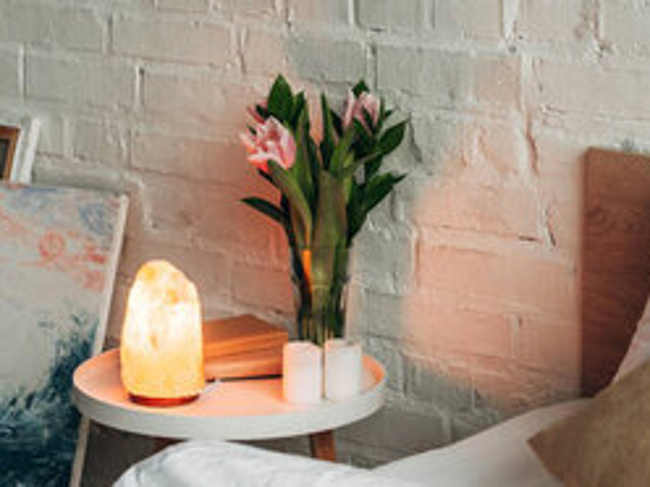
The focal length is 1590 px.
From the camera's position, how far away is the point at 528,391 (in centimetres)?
215

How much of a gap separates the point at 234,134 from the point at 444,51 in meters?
0.38

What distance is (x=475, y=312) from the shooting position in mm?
2180

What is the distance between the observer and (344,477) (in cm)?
146

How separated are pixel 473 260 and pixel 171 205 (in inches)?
20.7

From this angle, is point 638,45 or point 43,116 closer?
point 638,45

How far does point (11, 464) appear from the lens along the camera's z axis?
2474 millimetres

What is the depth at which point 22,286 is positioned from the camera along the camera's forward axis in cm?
250

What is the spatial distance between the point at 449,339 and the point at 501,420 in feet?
0.44

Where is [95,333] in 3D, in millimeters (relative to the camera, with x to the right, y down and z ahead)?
(-348, 137, 2440)

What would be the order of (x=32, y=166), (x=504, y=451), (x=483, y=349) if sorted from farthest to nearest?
1. (x=32, y=166)
2. (x=483, y=349)
3. (x=504, y=451)

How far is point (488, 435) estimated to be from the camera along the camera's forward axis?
192 cm

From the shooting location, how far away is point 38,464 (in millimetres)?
2464

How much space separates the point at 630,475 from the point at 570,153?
0.68 meters

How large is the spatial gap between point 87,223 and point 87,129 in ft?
0.51

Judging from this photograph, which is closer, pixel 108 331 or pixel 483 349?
pixel 483 349

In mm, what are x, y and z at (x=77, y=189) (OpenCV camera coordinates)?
(-380, -83, 2471)

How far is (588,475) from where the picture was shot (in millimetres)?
1502

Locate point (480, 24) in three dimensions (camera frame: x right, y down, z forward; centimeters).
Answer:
(20, -29, 207)

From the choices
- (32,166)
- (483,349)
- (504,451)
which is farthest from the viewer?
(32,166)

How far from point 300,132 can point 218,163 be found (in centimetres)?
32

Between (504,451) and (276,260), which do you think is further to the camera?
(276,260)

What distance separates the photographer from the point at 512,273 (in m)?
2.13
